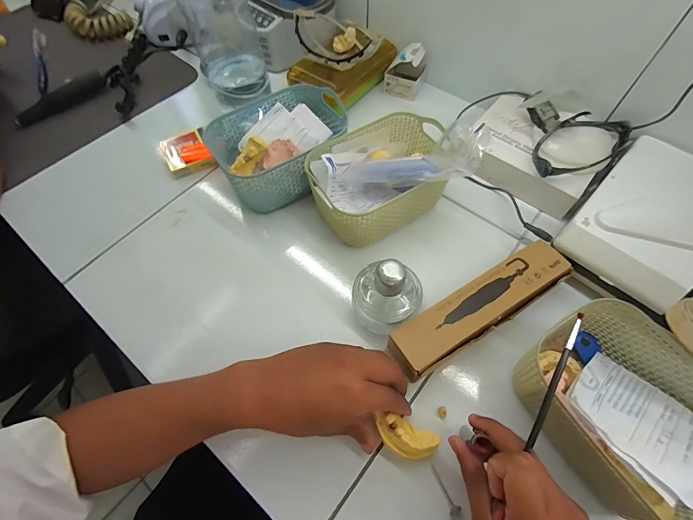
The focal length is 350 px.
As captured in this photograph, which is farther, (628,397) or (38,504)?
(628,397)

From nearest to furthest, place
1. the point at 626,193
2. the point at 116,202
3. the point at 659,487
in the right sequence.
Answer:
the point at 659,487 → the point at 626,193 → the point at 116,202

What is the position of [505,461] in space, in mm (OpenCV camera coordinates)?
(108, 136, 234)

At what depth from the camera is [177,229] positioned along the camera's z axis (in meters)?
0.47

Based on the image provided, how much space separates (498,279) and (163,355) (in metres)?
0.37

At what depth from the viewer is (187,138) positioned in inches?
20.61

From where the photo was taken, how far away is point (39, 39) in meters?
0.67

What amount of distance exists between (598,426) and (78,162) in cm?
73.2

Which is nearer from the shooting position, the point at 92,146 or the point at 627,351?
the point at 627,351

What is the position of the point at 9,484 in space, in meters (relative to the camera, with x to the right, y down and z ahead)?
(-0.248, 0.165, 0.262)

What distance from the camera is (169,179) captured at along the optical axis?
509 millimetres

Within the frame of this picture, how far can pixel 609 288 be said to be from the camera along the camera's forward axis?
1.202ft

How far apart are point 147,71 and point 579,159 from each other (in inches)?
27.31

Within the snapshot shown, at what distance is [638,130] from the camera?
16.80 inches

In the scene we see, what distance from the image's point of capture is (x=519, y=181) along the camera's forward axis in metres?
0.46

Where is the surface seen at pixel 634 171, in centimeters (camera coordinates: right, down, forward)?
(34.2, -10.5, 40.5)

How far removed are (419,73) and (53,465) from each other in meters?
0.64

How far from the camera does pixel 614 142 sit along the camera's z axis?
441 mm

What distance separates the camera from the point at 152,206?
1.607 feet

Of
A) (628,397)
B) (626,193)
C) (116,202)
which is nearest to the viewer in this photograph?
(628,397)

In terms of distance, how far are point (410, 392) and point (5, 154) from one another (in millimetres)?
677

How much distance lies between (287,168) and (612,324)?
379 mm

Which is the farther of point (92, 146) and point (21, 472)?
point (92, 146)
